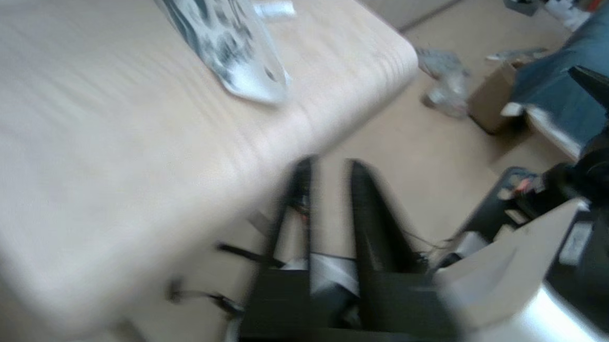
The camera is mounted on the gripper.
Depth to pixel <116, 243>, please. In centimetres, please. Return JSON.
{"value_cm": 23.2}

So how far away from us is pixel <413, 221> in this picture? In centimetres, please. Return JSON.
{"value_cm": 122.3}

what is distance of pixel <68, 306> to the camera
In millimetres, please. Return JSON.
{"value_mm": 213}

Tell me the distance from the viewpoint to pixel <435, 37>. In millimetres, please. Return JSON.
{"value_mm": 1869}

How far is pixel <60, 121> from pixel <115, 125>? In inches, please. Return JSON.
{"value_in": 1.5}

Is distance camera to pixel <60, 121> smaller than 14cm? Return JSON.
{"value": false}

